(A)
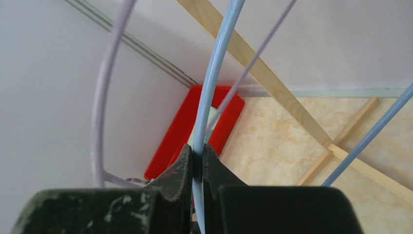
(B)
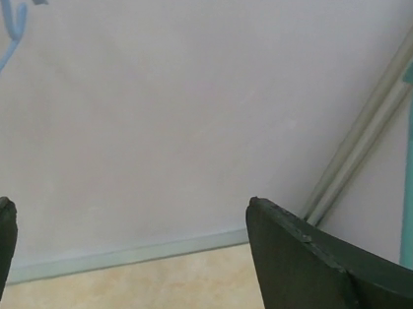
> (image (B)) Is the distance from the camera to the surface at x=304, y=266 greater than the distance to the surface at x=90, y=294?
no
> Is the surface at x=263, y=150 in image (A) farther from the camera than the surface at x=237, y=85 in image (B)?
yes
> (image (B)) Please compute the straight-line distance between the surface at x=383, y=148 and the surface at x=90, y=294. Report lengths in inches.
17.2 in
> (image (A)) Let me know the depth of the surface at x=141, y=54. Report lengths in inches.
31.7 in
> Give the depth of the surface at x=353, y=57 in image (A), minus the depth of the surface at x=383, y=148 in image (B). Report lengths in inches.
-6.8 in
